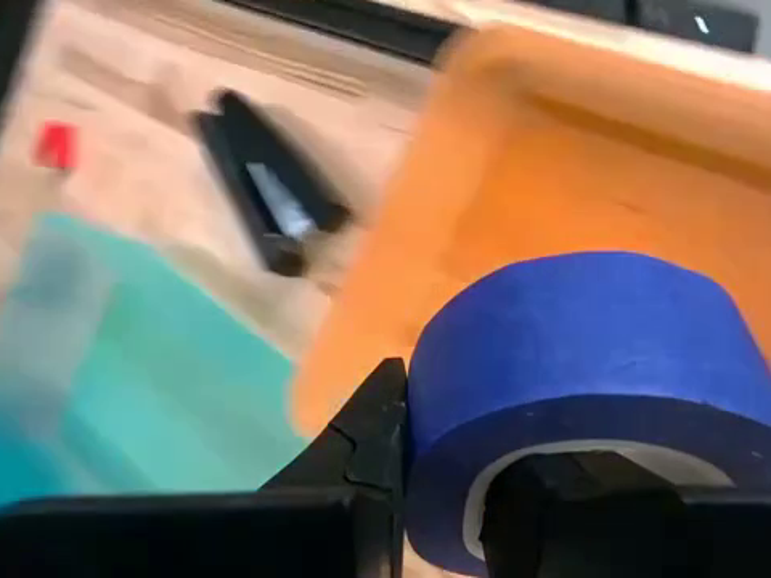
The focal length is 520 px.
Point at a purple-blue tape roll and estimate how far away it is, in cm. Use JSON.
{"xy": [588, 354], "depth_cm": 6.3}
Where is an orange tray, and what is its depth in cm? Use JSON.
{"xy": [588, 150], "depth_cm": 24.1}
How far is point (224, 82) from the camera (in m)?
0.361
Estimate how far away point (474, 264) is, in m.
0.264
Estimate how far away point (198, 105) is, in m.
0.371
